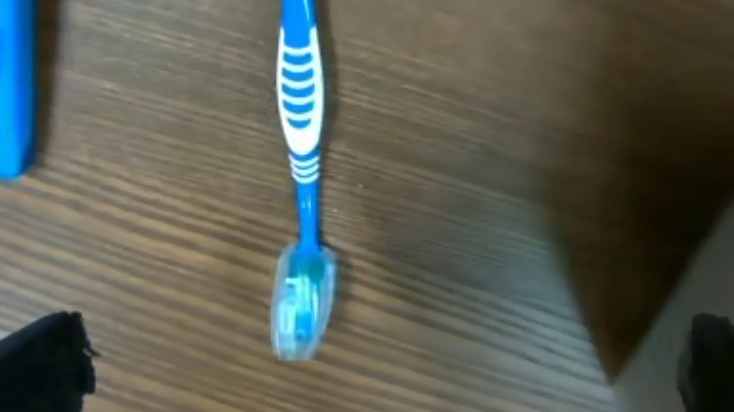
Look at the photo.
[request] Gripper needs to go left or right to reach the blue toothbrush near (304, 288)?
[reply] left
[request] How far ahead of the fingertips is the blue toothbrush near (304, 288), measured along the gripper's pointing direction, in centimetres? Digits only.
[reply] 8.3
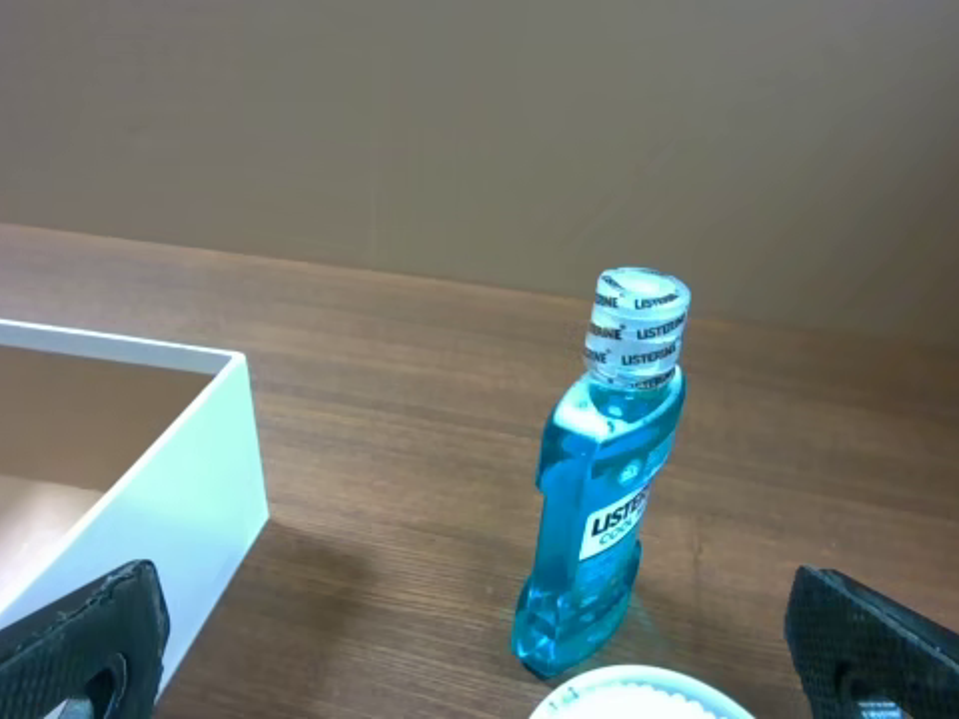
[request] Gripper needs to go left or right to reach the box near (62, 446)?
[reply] left
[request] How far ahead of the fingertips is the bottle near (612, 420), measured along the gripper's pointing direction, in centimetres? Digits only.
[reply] 11.8
